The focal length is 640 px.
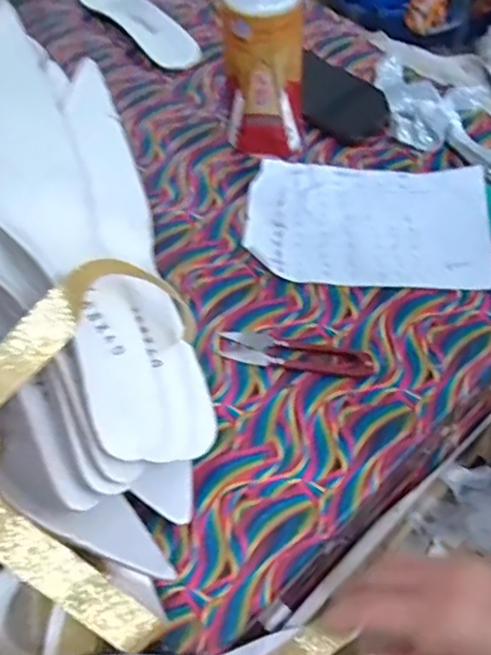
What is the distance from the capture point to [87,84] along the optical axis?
1.421 ft

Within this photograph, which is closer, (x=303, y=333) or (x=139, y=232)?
(x=139, y=232)

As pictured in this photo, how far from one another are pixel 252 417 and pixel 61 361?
0.515 ft

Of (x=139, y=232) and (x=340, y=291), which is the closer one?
(x=139, y=232)

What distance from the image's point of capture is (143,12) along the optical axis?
0.715 meters

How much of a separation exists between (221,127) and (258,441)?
336mm

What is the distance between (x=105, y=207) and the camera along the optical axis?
43.6 centimetres

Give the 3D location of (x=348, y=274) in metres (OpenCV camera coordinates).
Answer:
(0.086, -0.044, 0.530)

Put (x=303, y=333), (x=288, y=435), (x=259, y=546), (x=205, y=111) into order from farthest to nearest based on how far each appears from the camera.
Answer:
(x=205, y=111), (x=303, y=333), (x=288, y=435), (x=259, y=546)

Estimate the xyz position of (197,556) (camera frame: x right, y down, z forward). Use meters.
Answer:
(-0.031, 0.145, 0.404)

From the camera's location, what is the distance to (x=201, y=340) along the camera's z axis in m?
0.499

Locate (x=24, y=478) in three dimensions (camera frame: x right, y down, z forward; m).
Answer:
(-0.125, 0.086, 0.369)

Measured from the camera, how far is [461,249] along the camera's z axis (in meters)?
0.540

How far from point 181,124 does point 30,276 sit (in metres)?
0.320

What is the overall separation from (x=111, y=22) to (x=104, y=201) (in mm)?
385

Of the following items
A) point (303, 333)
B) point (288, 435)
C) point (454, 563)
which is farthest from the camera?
point (303, 333)

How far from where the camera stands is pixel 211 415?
428 mm

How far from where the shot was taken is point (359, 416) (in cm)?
45.3

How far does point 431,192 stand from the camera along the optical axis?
57.2cm

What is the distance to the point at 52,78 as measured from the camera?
16.04 inches

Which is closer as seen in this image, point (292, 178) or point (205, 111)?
point (292, 178)

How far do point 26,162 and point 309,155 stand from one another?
0.296 m

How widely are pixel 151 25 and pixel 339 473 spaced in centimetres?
53.0
